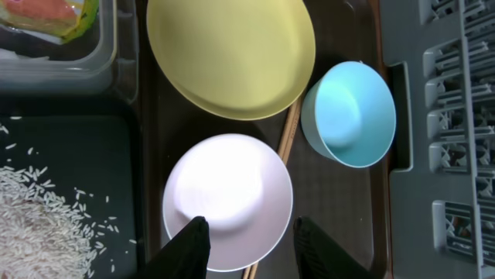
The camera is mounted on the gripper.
Of the black tray seen at (80, 131) and the light blue bowl seen at (348, 113), the one the claw is nearest to is the black tray.
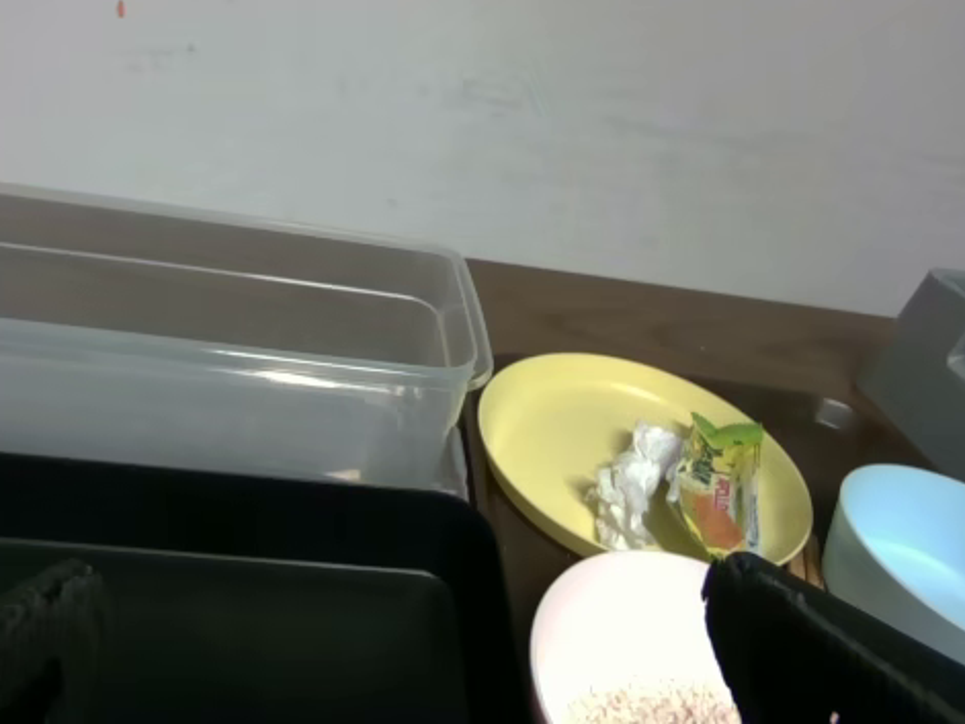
Of the black tray seen at (308, 597) and the plate seen at (564, 405), the one the claw is nearest to is the black tray.
